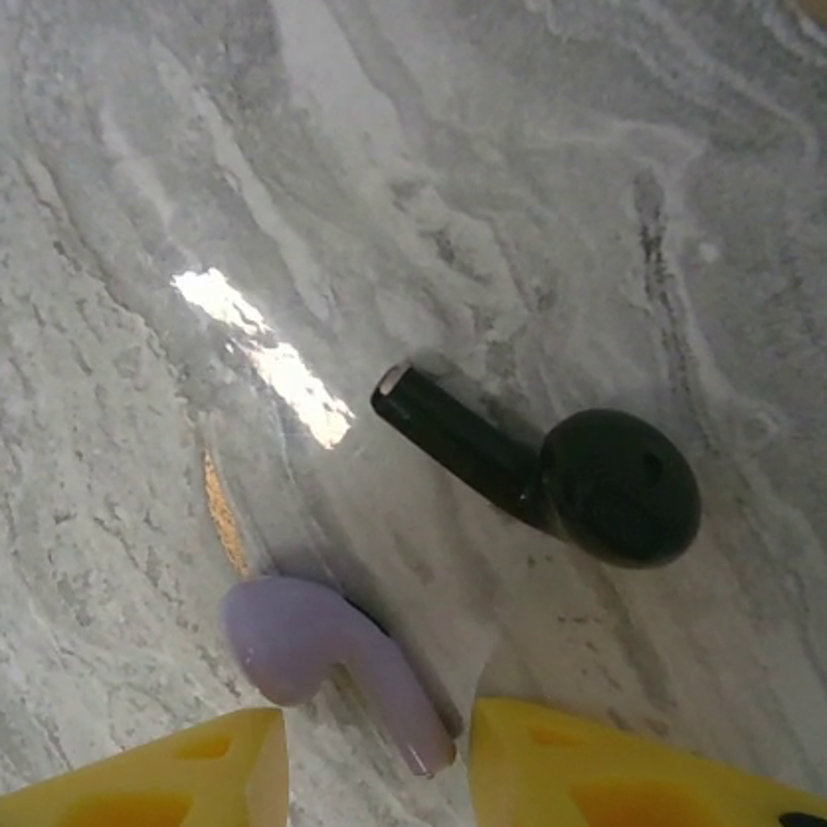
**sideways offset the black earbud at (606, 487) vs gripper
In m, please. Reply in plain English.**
For the fingers to line up with the black earbud at (606, 487), the hand should shift 0.020 m right.

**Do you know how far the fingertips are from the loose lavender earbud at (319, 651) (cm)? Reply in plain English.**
The gap between the jaw tips and the loose lavender earbud at (319, 651) is about 1.3 cm.

